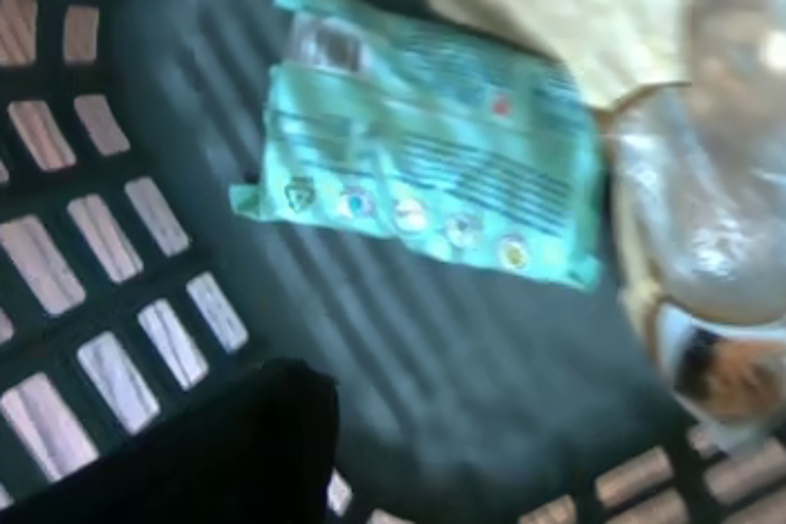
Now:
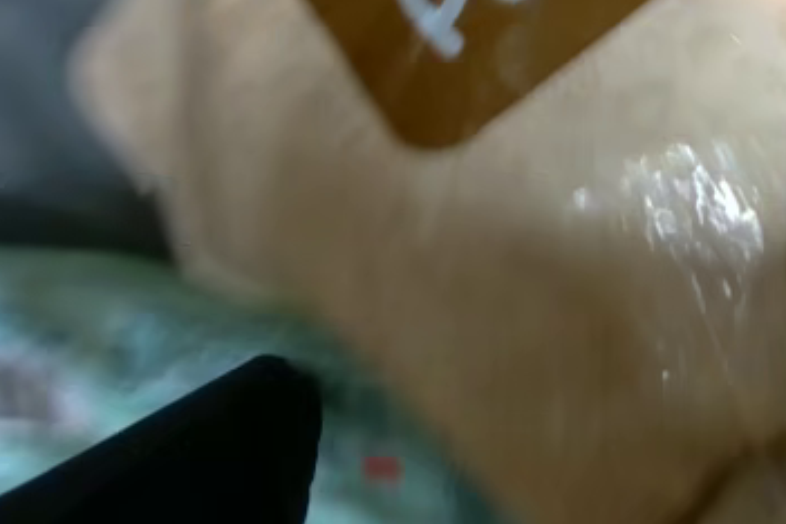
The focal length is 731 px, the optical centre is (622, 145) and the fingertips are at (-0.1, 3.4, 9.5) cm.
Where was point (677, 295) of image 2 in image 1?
[643, 15]
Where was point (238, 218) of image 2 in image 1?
out of view
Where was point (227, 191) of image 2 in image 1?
out of view
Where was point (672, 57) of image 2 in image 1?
out of view
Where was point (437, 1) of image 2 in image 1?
out of view
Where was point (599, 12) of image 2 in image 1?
out of view
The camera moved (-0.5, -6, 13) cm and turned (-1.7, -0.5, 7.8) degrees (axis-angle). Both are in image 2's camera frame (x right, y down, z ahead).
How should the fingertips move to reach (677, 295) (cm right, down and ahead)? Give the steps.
Same point in image 1: (643, 15)
Lens distortion: small
Without the rotation = (643, 15) rotated by (1.7, 0.5, -7.8) degrees = (630, -10)
Parallax in y = -10 - 295 = -305 px
Pixels from centre = -10 - 145 = -155 px
Depth = (focal length × move down - pixels from centre × move ahead) / parallax = (731 × (-6) - (-155) × 13) / (-305) = (-4386 - (-2015)) / (-305) = -2371 / (-305) = 7.8 cm
Right of the camera = (x - centre x) × depth / focal length = (677 - 622) × 7.8 / 731 = 0.6 cm
Down from the camera = (y - centre y) × depth / focal length = (295 - 145) × 7.8 / 731 = 1.6 cm
Offset = (right, down, depth) - fingertips = (0.6, 1.6, 7.8) - (-0.1, 3.4, 9.5) = (0.7, -1.8, -1.7) cm
Between the fingers? no
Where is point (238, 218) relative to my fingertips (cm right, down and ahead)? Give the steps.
Same point in image 1: out of view, so can't triangulate
Depth by eye ≈ 8.8 cm
Right of the camera = (x - centre x) × depth / focal length = (238 - 622) × 8.8 / 731 = -4.6 cm
Down from the camera = (y - centre y) × depth / focal length = (218 - 145) × 8.8 / 731 = 0.9 cm
Offset = (right, down, depth) - fingertips = (-4.6, 0.9, 8.8) - (-0.1, 3.4, 9.5) = (-4.5, -2.5, -0.7) cm
Between the fingers? no
